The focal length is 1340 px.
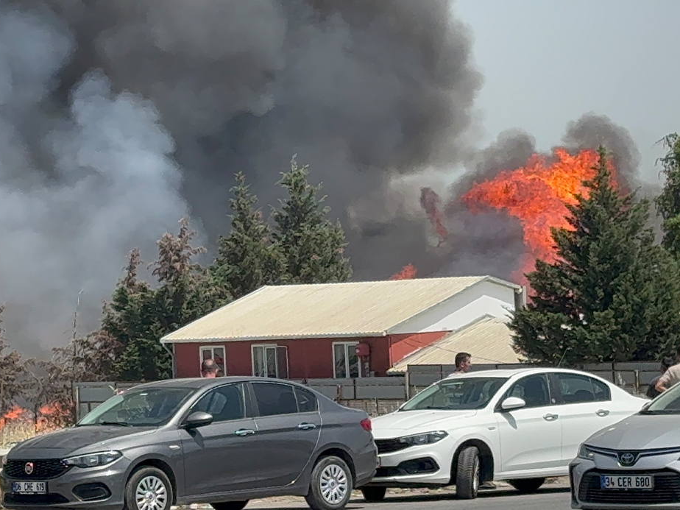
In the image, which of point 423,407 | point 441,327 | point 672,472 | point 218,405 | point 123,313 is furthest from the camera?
point 123,313

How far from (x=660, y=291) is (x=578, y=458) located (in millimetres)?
32190

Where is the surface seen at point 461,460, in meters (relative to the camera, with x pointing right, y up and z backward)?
(1.44, -2.43, -15.81)

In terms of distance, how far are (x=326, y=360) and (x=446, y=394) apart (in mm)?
36931

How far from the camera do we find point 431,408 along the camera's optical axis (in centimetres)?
1678

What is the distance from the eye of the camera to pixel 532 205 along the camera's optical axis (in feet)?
236

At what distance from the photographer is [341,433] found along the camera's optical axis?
1483 cm

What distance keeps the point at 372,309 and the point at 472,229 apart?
21830 mm

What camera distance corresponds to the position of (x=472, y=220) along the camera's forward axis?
76451mm

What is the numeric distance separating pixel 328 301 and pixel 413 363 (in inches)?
356

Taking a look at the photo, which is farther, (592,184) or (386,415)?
(592,184)

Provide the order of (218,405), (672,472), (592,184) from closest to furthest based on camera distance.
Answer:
(672,472) → (218,405) → (592,184)

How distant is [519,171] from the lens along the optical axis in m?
73.3

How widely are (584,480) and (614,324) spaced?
31356 millimetres

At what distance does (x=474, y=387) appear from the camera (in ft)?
54.8

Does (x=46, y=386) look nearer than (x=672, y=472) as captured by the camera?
No

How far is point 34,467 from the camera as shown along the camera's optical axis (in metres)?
13.1

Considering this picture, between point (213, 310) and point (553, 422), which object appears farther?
point (213, 310)

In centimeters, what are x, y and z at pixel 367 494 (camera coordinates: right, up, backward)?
(35, -300, -1672)

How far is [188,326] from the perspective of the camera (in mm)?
59803

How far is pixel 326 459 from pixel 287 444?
1.97ft

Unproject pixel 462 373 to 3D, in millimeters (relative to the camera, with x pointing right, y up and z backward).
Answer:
(1641, -1587, -17882)

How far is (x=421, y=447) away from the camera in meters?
15.6
